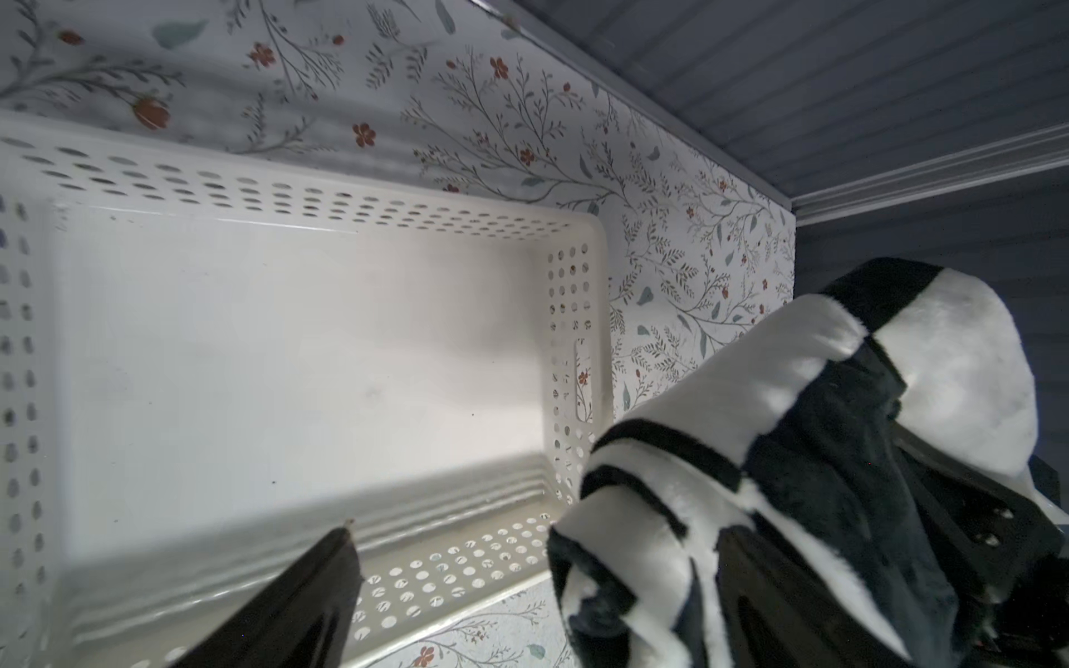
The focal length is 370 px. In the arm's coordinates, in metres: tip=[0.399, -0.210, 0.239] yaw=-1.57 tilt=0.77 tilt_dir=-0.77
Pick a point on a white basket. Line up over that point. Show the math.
White basket: at (295, 351)
Going straight down, the gripper lands at: (365, 420)
Gap right in the image: about -0.046 m
Gap up in the image: about 0.048 m
Image right, in the arm's axes = (cos(yaw), sin(yaw)) = (cos(-1.57), sin(-1.57)) = (0.001, -1.000)
Image up, in the arm's axes = (-sin(yaw), cos(yaw)) = (1.000, 0.001)
Move = gap right * image right + gap up * image up = -0.046 * (0.001, -1.000) + 0.048 * (1.000, 0.001) = (0.048, 0.046) m
New position = tip + move = (0.399, -0.210) + (0.048, 0.046) = (0.447, -0.164) m
Length of the move = sqrt(0.048^2 + 0.046^2) = 0.066 m
Lined up before the move (within 0.02 m)? 0.066 >= 0.02, so no
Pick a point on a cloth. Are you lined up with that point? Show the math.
Cloth: at (810, 416)
Going straight down, the gripper lands at: (365, 420)
Gap right in the image: about 0.130 m
Gap up in the image: about 0.021 m
Image right, in the arm's axes = (cos(yaw), sin(yaw)) = (cos(-1.57), sin(-1.57)) = (0.001, -1.000)
Image up, in the arm's axes = (-sin(yaw), cos(yaw)) = (1.000, 0.001)
Move = gap right * image right + gap up * image up = 0.130 * (0.001, -1.000) + 0.021 * (1.000, 0.001) = (0.021, -0.130) m
New position = tip + move = (0.399, -0.210) + (0.021, -0.130) = (0.420, -0.340) m
Length of the move = sqrt(0.021^2 + (-0.130)^2) = 0.132 m
Lined up (within 0.02 m)? 0.132 >= 0.02, so no
